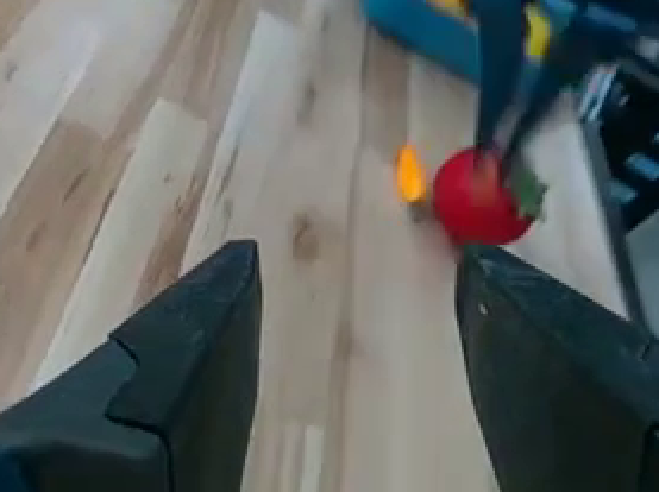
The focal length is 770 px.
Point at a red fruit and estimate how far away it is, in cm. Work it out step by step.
Location: (474, 207)
Endpoints: (441, 223), (505, 185)
Size in pixels = √((505 - 441)² + (223 - 185)²) = 74 px
Actual size ≈ 4.8 cm
Distance from the camera = focal length × actual size / size in pixels = 770 × 4.8 / 74 = 49.9 cm
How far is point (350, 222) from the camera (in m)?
0.47
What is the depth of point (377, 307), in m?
0.43
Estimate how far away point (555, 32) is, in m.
0.33
